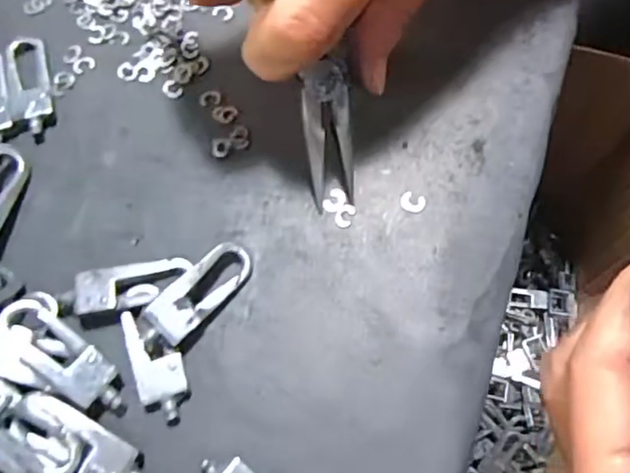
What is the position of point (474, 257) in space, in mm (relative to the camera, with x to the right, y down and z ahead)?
(56, 7, 203)

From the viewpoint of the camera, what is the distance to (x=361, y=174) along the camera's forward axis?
214 millimetres

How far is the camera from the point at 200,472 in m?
0.18

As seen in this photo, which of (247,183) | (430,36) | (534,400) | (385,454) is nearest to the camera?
(385,454)

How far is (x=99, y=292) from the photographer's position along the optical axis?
0.631ft

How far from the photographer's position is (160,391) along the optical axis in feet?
0.60

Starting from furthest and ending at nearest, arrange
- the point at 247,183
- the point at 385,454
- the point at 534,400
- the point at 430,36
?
1. the point at 534,400
2. the point at 430,36
3. the point at 247,183
4. the point at 385,454

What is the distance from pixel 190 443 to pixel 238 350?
3.2 cm

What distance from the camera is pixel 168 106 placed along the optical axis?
0.734 ft

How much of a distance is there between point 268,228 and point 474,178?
0.08 meters

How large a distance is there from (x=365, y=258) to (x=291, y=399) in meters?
0.05

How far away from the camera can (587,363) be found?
6.27 inches

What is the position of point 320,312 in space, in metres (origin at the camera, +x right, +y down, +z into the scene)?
(0.002, 0.025, 0.199)

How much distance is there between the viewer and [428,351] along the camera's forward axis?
19.3 cm

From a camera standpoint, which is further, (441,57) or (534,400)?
(534,400)

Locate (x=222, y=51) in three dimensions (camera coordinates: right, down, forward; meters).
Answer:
(-0.036, -0.072, 0.230)

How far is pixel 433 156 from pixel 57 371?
0.14 m

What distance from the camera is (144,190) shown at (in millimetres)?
213

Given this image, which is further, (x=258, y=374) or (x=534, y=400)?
(x=534, y=400)

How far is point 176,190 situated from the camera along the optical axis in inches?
8.35

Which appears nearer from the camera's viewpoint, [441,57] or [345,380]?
[345,380]

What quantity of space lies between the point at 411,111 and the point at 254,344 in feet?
0.34
